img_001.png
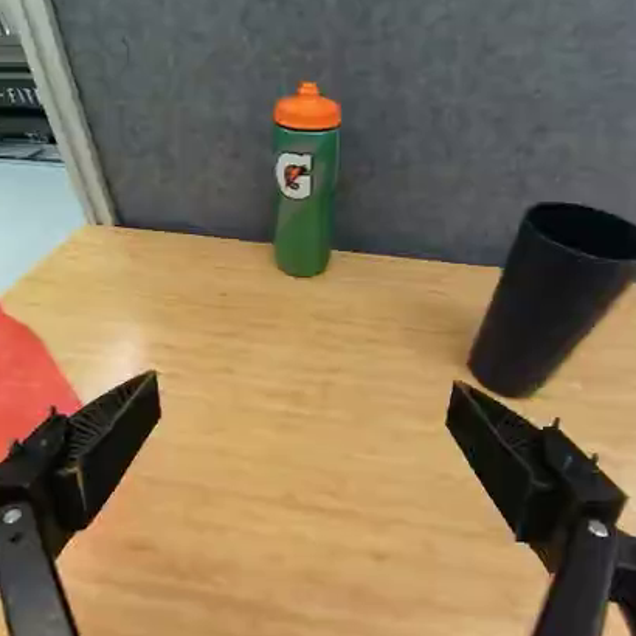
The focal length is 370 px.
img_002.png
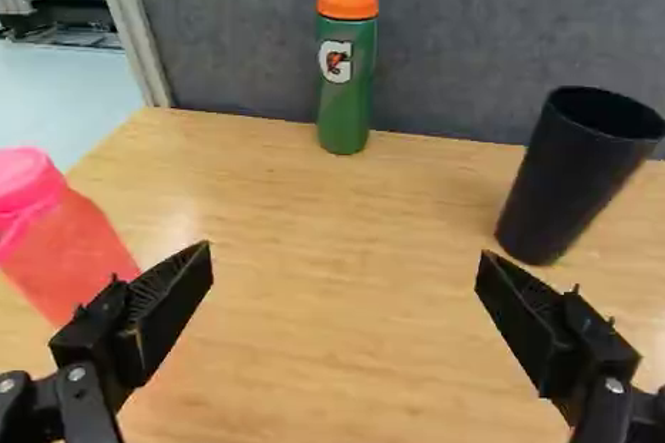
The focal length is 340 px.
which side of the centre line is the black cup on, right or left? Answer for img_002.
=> right
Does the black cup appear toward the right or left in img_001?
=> right
